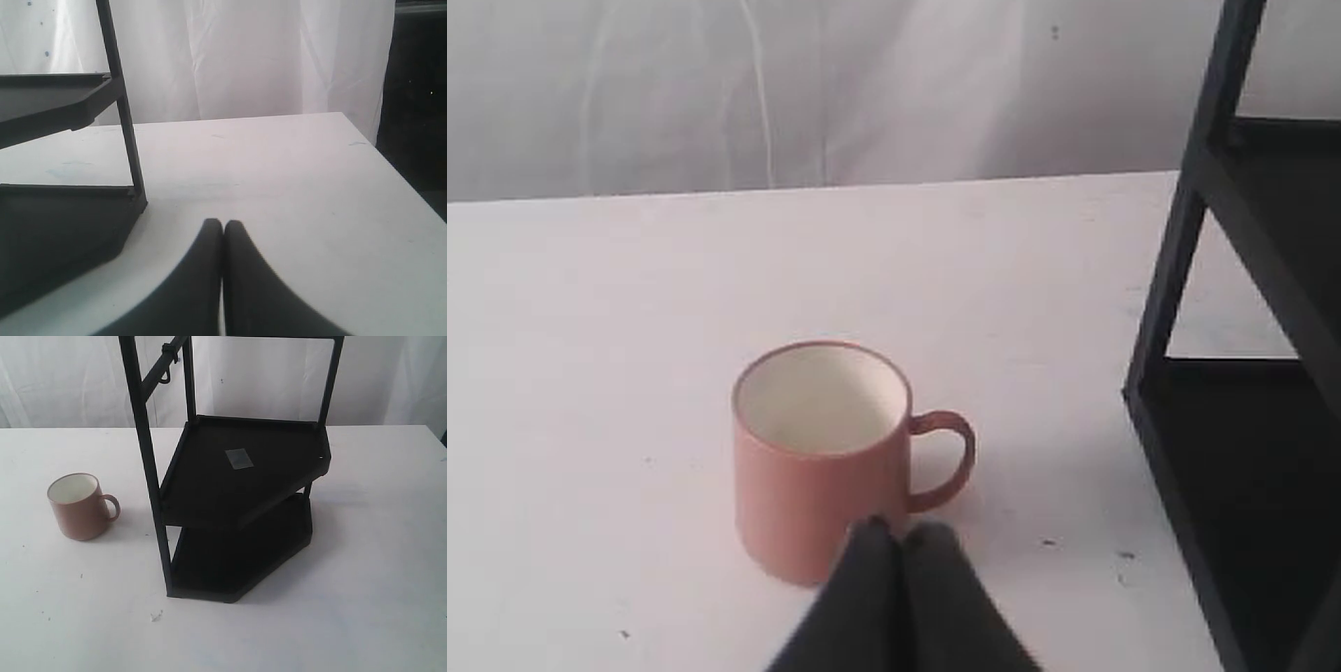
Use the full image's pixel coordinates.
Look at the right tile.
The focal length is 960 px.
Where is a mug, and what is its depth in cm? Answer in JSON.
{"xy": [823, 457], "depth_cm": 40.1}
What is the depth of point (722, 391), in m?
0.567
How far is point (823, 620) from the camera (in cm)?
9.1
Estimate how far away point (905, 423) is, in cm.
42.8
